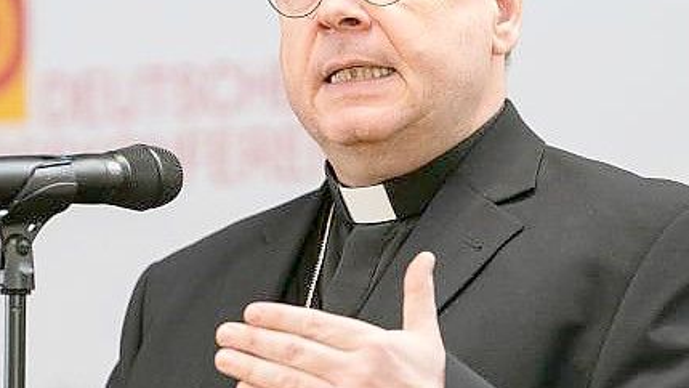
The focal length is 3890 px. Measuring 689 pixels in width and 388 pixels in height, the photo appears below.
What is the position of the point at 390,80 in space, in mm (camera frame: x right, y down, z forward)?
(67, -166, 5704)

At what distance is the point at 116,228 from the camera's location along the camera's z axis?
31.1 feet

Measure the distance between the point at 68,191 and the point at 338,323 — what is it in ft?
2.53

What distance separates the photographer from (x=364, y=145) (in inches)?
229

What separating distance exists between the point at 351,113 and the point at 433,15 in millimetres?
192

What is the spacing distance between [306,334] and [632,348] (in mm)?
920

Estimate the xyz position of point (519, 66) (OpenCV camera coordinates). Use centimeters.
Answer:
(39, -28, 855)

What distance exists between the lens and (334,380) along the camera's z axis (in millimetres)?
4245

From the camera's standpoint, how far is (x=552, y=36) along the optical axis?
8515 mm

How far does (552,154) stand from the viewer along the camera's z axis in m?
5.93

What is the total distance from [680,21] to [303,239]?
2.29 metres

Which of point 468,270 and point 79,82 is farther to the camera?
point 79,82

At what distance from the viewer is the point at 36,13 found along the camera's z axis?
9.66m

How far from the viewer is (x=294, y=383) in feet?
14.0

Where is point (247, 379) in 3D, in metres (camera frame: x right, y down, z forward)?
(-0.11, 0.20, 4.30)

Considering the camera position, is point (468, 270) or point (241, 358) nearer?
point (241, 358)

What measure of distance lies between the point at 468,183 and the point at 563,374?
573mm

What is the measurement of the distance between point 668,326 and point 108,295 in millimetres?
4426

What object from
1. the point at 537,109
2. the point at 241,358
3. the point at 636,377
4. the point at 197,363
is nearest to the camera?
the point at 241,358

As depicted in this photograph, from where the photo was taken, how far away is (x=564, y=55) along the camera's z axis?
27.9 ft

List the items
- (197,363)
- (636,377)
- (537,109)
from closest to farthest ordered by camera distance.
(636,377)
(197,363)
(537,109)

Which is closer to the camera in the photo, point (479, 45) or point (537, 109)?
point (479, 45)

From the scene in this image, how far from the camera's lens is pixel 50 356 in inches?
372
